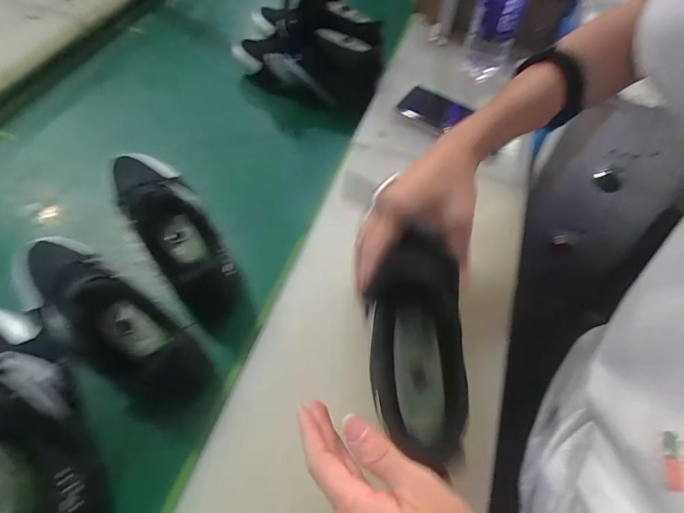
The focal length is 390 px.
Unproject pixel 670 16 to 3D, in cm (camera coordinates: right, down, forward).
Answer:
(24.7, -18.1, 29.1)

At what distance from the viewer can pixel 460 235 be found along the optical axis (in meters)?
0.294

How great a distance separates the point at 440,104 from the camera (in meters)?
0.564

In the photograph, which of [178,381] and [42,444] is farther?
[178,381]

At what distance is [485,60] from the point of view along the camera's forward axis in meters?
0.594

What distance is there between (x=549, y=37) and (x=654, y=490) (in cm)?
67.1

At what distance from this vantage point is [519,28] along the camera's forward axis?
604mm

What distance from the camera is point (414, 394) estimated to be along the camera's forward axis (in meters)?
0.253

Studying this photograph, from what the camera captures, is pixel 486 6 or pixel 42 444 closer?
pixel 42 444

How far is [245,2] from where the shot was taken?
3.163 ft

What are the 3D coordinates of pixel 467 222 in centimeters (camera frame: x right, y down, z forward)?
(9.7, -2.6, 29.6)

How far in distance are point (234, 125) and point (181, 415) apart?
0.439 m

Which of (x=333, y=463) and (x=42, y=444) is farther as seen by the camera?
(x=42, y=444)

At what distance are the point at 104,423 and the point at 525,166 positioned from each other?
0.563 metres

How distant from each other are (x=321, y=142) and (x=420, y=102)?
160 millimetres

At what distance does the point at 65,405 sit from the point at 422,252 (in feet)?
1.168

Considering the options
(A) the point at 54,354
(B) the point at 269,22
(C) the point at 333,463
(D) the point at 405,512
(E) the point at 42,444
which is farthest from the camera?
(B) the point at 269,22

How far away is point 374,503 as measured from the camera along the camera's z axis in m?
0.212

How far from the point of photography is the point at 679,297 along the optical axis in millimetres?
272

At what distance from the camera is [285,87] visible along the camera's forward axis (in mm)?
651

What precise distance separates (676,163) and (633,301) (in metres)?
0.268

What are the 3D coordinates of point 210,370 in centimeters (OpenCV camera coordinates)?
(-14.0, 12.2, 41.1)

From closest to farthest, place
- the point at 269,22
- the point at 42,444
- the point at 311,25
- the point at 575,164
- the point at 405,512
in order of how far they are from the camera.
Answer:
the point at 405,512 → the point at 42,444 → the point at 575,164 → the point at 311,25 → the point at 269,22
